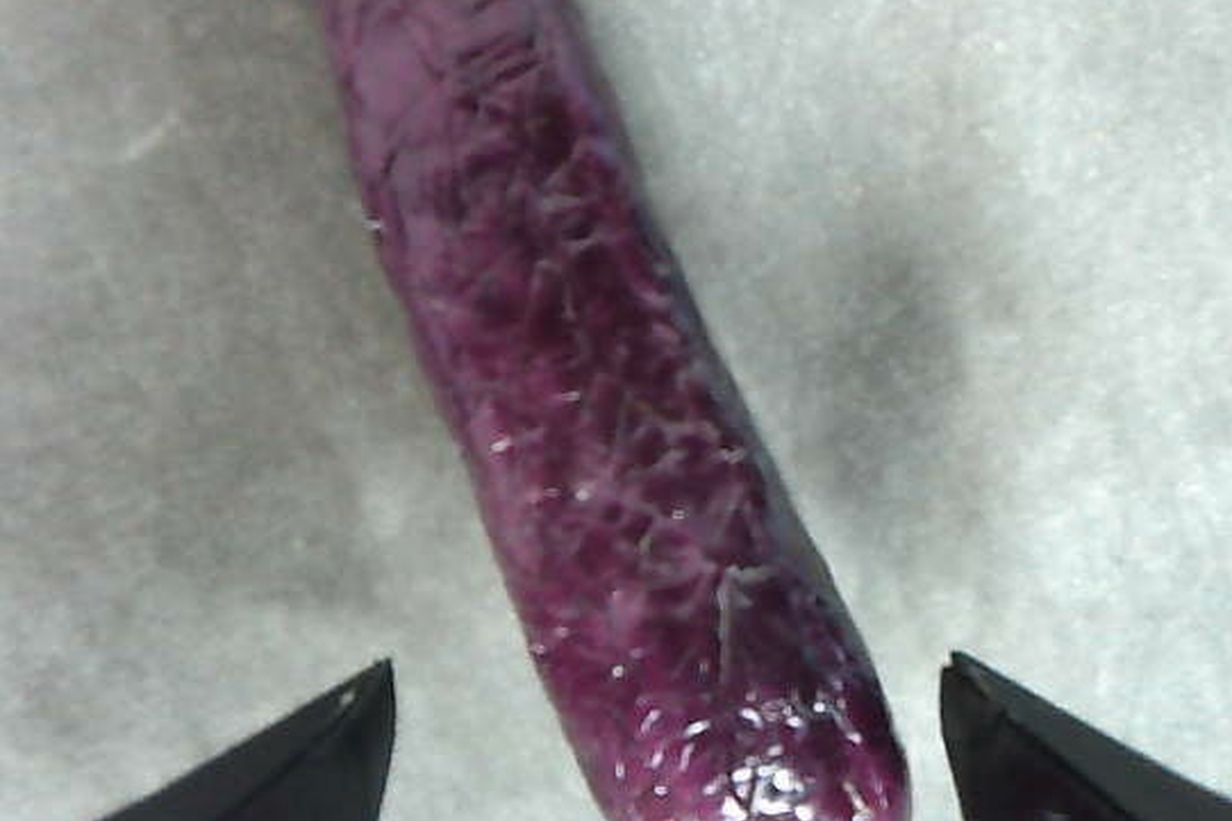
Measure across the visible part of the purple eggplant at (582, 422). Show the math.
Actual size ≈ 3.4 cm
Endpoints: (471, 473), (719, 361)
Apparent size = √((719 - 471)² + (473 - 361)²) = 272 px
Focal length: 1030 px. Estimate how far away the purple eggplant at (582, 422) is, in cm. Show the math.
Depth = focal length × actual size / apparent size = 1030 × 3.4 / 272 = 12.9 cm
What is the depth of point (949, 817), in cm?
16.7
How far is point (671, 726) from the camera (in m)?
0.123
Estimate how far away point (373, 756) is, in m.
0.121
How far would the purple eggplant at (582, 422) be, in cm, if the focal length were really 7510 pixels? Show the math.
Depth = focal length × actual size / apparent size = 7510 × 3.4 / 272 = 93.9 cm
